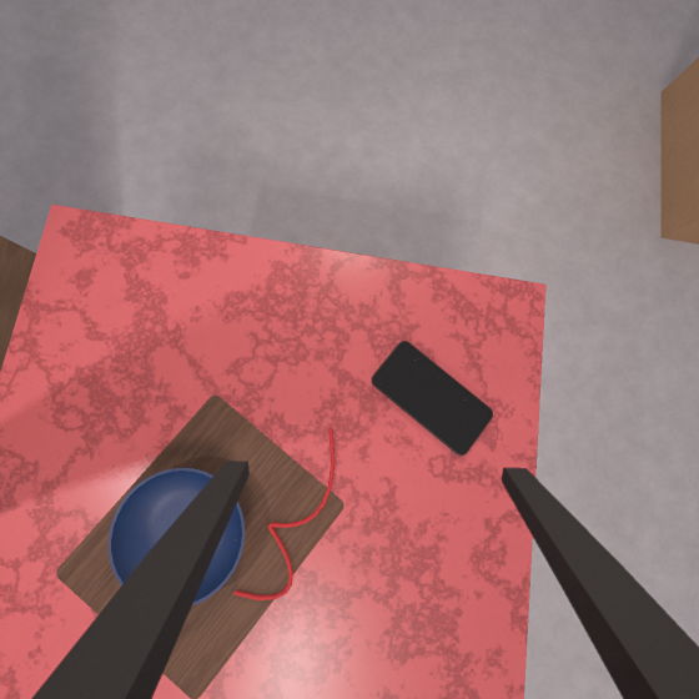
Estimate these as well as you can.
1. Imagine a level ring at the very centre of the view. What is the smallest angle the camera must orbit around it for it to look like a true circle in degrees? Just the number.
9
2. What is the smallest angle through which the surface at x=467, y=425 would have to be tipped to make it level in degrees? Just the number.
0
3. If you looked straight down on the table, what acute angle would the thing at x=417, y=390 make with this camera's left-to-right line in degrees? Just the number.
39
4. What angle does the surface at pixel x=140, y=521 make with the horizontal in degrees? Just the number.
35
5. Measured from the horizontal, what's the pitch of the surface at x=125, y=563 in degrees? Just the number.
54
